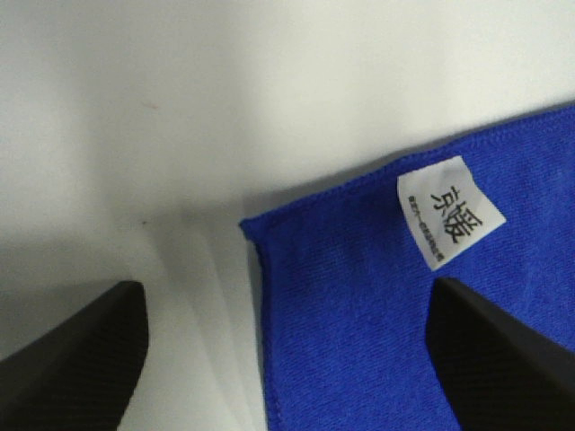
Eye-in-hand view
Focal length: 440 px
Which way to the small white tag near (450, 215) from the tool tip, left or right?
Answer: right
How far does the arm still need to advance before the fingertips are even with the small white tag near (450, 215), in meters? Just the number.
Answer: 0.032
